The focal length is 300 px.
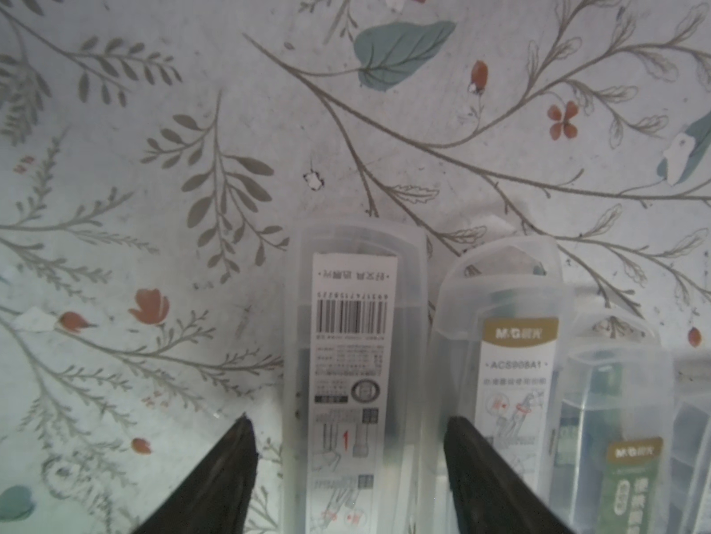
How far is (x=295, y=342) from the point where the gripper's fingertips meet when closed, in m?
0.03

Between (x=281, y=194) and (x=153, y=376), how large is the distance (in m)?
0.07

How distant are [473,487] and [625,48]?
13.4 cm

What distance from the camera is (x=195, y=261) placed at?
9.9 centimetres

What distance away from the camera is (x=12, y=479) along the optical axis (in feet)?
0.35

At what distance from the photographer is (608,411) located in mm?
109

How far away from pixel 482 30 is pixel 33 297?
164 mm

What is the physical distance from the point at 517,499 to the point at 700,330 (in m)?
0.12

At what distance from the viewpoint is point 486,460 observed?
75 millimetres

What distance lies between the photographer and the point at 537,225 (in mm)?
105

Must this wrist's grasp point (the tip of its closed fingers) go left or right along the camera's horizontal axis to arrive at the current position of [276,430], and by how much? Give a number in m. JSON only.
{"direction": "left", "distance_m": 0.030}

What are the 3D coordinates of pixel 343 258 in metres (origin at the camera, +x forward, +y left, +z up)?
(0.091, 0.004, 0.002)

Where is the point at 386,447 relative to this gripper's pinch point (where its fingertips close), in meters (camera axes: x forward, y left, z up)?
(0.002, -0.009, -0.006)

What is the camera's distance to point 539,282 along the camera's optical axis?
0.11 meters

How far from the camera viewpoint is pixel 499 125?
0.322 ft

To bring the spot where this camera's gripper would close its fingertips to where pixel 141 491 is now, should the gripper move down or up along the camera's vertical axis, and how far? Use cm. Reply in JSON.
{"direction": "down", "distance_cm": 2.8}

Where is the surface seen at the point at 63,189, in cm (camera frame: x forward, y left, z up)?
(9.2, 9.0, 2.2)

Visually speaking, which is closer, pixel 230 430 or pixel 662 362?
pixel 230 430

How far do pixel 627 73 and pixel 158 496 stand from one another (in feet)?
0.71

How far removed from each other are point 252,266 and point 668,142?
5.87 inches

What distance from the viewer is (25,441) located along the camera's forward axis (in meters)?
0.10

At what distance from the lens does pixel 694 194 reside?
107 millimetres

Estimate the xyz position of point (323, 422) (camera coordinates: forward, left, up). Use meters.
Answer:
(0.093, 0.010, -0.045)
